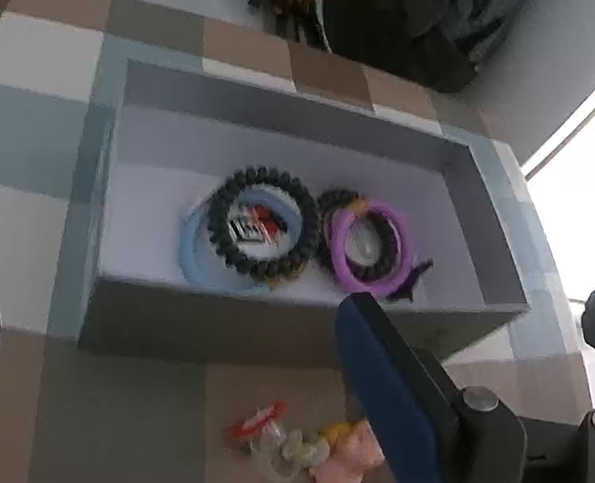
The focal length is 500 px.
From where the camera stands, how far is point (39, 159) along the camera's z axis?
0.199 metres

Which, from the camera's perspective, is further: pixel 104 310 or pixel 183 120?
pixel 183 120

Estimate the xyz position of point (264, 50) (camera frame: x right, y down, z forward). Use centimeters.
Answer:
(-1.9, -13.0, 32.2)

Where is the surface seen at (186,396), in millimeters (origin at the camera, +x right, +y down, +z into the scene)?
(-40, 60, 181)

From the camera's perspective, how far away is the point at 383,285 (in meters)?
0.245

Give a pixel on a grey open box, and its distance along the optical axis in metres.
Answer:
[142,316], 0.147 metres

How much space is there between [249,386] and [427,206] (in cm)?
14.2

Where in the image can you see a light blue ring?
(196, 259)

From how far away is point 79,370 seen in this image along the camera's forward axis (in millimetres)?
165

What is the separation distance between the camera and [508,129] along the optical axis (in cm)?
54.0

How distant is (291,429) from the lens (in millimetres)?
194

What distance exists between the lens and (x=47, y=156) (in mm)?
202

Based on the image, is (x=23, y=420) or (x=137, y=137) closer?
(x=23, y=420)

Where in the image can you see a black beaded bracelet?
(297, 203)

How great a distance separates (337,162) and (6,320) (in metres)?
0.168

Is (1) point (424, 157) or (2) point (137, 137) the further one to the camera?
(1) point (424, 157)

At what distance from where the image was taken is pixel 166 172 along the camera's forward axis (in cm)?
22.6

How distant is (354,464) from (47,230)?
0.157 metres

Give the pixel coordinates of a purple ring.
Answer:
(341, 255)

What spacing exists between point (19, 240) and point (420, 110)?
0.301 m

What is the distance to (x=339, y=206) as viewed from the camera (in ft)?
0.856
